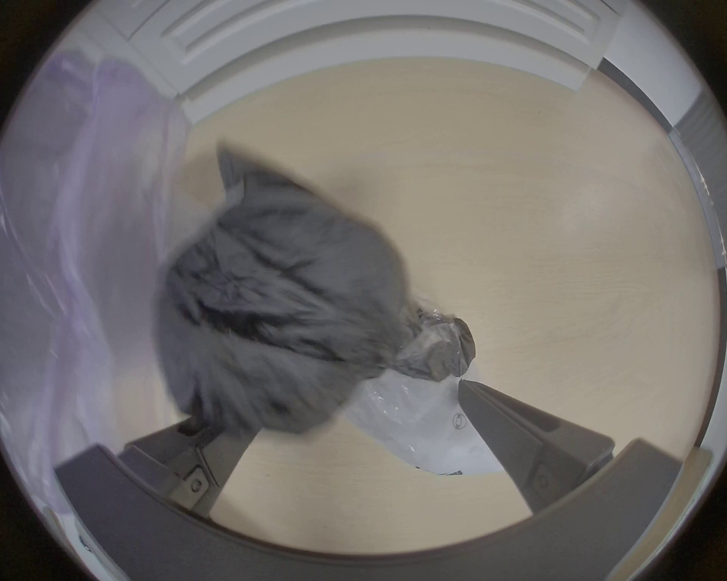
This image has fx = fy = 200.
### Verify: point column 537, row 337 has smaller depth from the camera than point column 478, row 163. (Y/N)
Y.

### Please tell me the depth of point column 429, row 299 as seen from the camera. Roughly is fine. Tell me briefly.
Roughly 15 centimetres.

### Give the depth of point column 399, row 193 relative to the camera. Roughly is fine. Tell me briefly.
16 centimetres from the camera.

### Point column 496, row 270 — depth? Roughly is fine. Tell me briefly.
Maybe 14 centimetres.

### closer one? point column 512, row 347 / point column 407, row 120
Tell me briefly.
Pretty sure it's point column 512, row 347.

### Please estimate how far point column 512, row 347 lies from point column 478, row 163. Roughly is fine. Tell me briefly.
Best guess: 17 centimetres.

